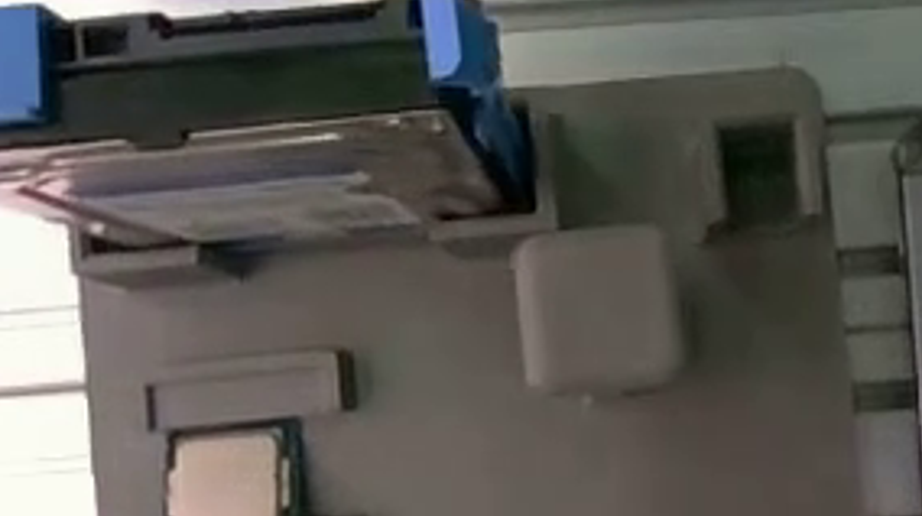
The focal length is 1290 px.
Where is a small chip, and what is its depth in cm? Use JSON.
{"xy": [228, 475], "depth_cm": 35.8}
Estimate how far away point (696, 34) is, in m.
0.38
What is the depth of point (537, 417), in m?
0.37
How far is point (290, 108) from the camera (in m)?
0.22
